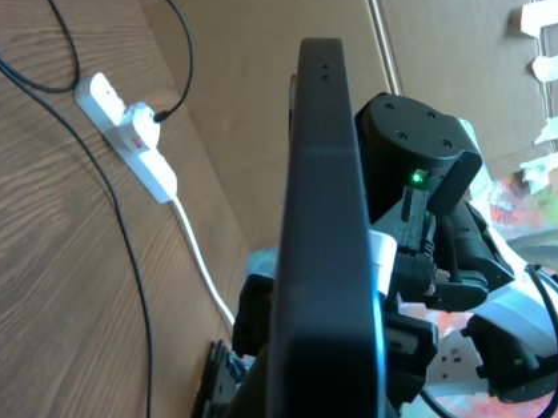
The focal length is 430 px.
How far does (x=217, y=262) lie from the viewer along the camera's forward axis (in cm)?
83.5

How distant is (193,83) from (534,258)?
946 mm

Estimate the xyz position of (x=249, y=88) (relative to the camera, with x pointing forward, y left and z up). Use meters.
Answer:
(0.935, 0.062, 0.259)

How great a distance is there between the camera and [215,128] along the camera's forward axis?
975mm

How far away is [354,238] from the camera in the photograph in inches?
2.56

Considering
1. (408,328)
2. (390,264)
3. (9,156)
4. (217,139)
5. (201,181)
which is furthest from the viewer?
(217,139)

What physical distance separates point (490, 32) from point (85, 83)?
782mm

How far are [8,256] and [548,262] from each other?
118.0cm

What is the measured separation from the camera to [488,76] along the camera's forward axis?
2.988 feet

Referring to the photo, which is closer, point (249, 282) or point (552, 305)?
point (249, 282)

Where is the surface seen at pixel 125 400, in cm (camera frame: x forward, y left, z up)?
(45.2, 15.9, -19.8)

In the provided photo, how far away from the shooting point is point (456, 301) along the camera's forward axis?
0.934ft

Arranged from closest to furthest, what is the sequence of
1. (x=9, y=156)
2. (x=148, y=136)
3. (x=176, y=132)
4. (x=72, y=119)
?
1. (x=9, y=156)
2. (x=72, y=119)
3. (x=148, y=136)
4. (x=176, y=132)

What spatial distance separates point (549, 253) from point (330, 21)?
80.0cm

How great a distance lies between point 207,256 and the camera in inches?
31.27

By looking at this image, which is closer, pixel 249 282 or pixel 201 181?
pixel 249 282

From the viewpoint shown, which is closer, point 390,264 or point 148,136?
point 390,264

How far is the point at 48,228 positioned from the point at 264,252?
0.708 metres

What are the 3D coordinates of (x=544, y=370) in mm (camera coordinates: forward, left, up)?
(413, -262, -160)

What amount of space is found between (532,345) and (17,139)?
21.28 inches

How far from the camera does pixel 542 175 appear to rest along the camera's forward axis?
998 mm

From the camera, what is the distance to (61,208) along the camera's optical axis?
451mm

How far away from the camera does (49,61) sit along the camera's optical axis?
51.2 cm
